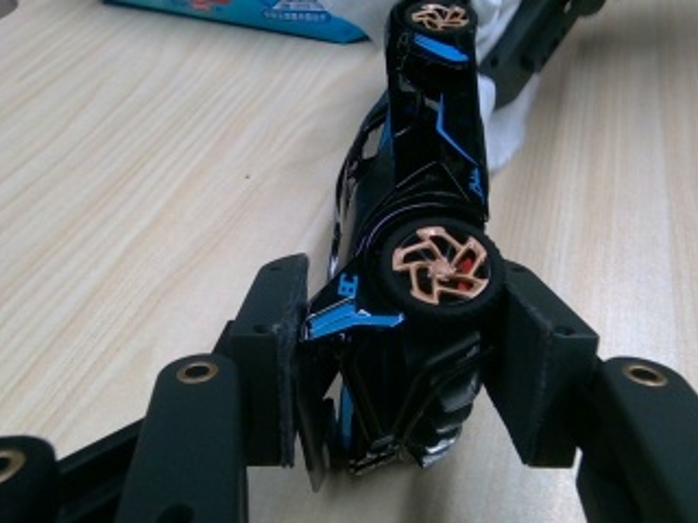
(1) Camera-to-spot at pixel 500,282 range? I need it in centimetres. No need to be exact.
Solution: 8
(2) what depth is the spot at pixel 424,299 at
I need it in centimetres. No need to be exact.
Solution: 8
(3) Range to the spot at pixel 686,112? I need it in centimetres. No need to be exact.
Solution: 21
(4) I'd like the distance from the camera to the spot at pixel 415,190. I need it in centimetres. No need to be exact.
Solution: 9
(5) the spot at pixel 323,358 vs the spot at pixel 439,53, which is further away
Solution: spot at pixel 439,53
